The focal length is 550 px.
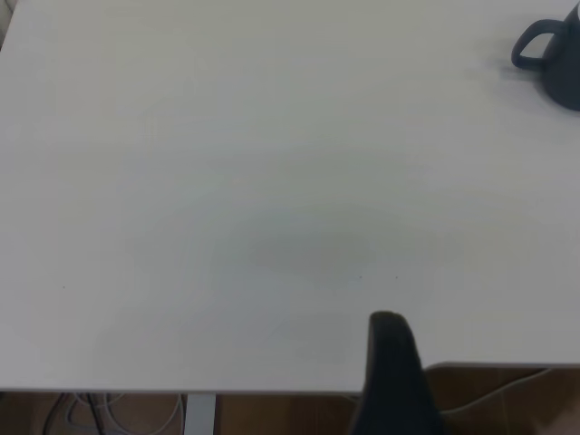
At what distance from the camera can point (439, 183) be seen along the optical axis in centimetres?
53.0

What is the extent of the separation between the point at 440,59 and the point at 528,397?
2.713 feet

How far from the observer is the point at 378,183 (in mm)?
531

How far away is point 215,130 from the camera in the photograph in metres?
0.56

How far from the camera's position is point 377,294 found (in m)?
0.48

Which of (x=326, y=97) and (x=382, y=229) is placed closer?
(x=382, y=229)

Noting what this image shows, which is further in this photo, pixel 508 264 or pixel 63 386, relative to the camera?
pixel 508 264

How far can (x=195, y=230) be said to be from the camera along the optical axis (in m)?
0.51

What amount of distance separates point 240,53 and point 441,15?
22.8 centimetres

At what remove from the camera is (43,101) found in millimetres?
572

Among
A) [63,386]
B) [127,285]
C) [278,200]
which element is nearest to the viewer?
[63,386]

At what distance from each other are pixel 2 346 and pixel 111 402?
785mm

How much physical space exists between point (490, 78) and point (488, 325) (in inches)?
10.50

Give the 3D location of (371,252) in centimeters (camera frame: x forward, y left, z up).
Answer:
(50.0, -6.8, -2.5)

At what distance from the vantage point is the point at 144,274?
491 mm

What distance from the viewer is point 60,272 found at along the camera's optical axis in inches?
19.37

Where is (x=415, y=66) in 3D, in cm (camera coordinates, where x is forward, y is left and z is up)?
(59.2, -12.6, 16.7)

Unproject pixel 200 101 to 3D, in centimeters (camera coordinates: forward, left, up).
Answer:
(57.2, 9.8, 12.6)

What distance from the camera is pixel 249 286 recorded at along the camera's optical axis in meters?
0.49

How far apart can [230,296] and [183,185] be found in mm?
122

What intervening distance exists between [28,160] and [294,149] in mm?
257

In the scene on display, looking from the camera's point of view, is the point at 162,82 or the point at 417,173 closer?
the point at 417,173

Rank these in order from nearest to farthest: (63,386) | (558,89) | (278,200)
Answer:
(63,386)
(278,200)
(558,89)
